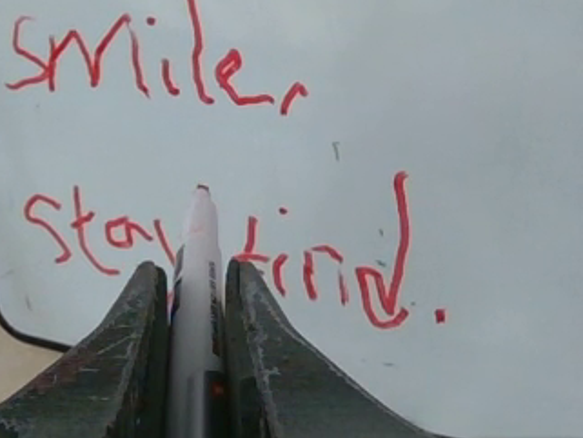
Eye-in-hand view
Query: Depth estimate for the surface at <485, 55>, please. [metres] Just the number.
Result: 0.261
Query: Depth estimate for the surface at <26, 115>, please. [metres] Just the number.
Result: 0.340
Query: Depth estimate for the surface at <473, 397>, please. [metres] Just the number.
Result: 0.324
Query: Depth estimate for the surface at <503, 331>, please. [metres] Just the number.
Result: 0.306
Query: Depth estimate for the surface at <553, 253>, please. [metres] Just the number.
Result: 0.285
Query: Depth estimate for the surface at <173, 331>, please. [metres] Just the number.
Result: 0.108
